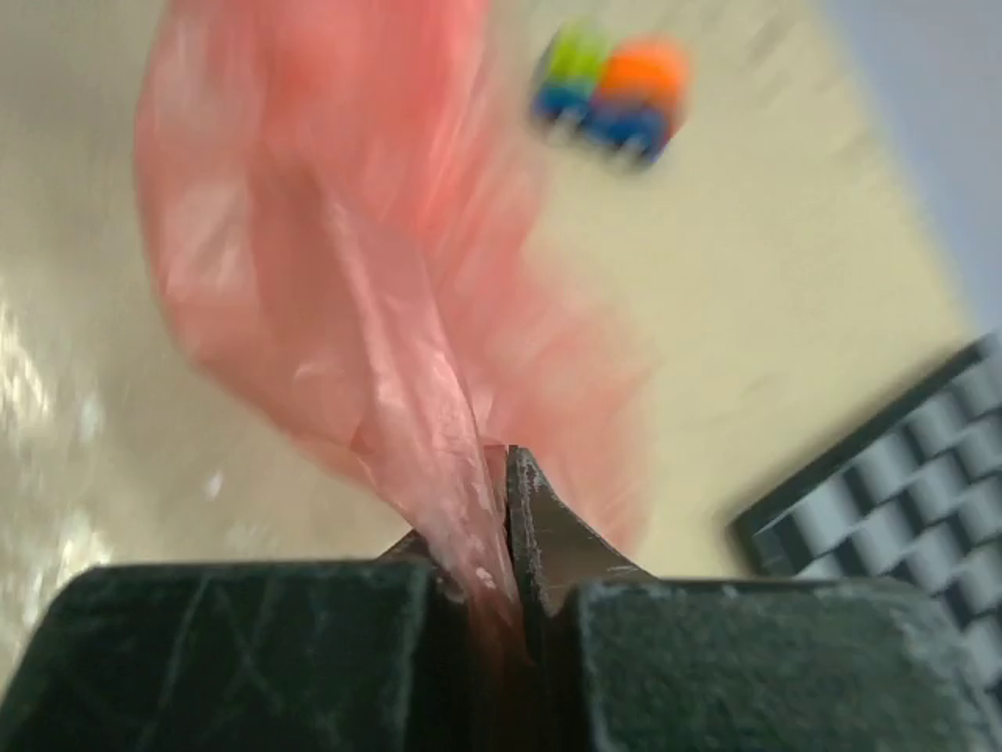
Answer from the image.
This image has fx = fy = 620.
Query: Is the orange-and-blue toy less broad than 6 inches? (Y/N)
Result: Y
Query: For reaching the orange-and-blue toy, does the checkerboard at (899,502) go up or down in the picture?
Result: Up
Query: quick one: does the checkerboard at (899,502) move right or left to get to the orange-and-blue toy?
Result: Left
